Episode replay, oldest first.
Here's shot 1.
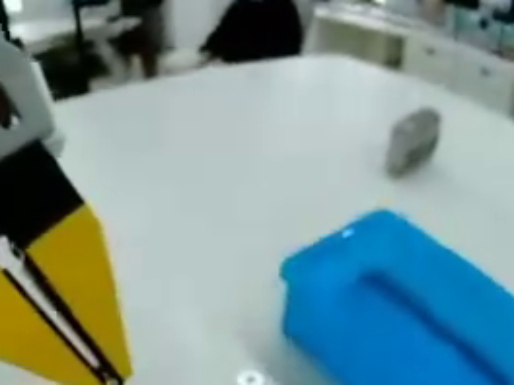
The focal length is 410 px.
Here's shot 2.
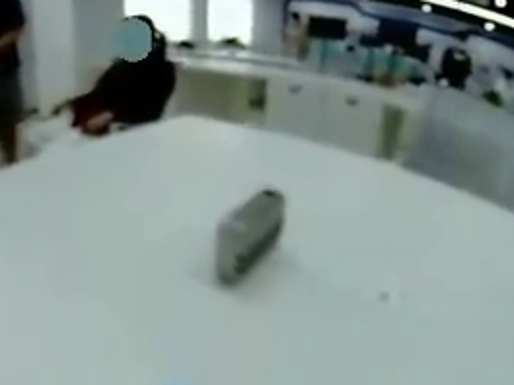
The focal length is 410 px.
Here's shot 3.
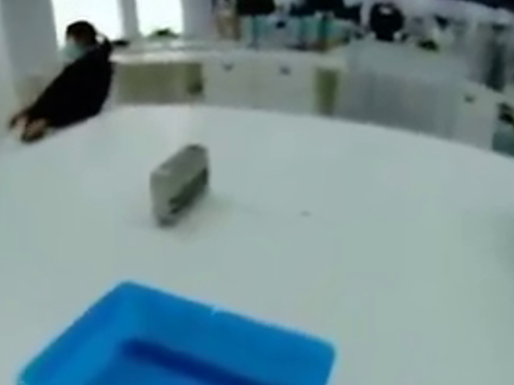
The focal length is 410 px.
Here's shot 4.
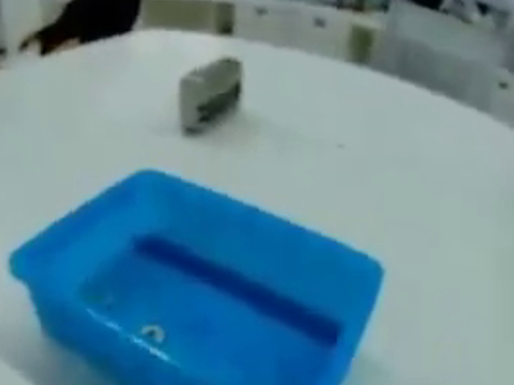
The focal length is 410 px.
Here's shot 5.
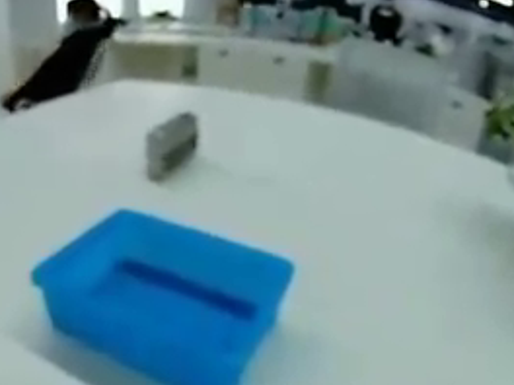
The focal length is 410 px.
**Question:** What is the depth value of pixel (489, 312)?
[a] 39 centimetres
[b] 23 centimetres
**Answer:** [a]

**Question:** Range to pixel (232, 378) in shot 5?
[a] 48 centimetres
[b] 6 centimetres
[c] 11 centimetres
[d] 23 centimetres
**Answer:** [d]

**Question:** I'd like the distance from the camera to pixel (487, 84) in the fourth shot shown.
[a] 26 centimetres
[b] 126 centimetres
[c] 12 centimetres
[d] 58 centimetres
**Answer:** [b]

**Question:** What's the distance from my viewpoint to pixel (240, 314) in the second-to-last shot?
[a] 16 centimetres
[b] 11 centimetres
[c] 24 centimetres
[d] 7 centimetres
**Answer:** [c]

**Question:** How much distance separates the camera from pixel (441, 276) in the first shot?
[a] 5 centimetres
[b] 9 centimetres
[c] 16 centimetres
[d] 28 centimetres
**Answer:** [d]

